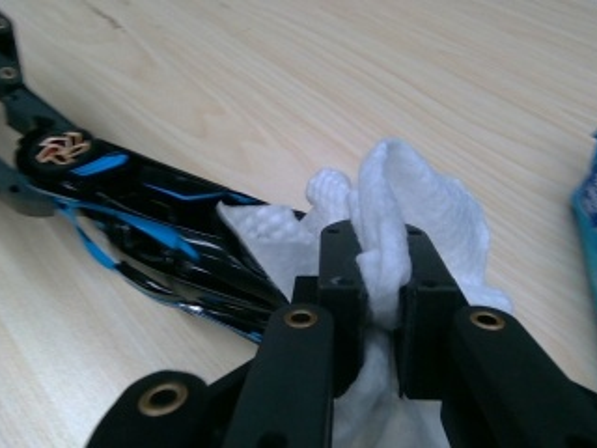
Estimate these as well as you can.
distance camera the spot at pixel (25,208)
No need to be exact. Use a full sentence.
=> The range from the camera to the spot at pixel (25,208) is 16 centimeters.
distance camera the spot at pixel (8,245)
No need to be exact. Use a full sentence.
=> The range from the camera to the spot at pixel (8,245) is 20 centimeters.
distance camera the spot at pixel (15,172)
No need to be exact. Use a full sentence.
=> The range from the camera to the spot at pixel (15,172) is 16 centimeters.
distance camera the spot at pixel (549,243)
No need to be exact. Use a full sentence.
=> The range from the camera to the spot at pixel (549,243) is 20 centimeters.
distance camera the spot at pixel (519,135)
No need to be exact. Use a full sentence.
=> The range from the camera to the spot at pixel (519,135) is 24 centimeters.
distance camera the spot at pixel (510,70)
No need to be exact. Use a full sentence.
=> The range from the camera to the spot at pixel (510,70) is 28 centimeters.
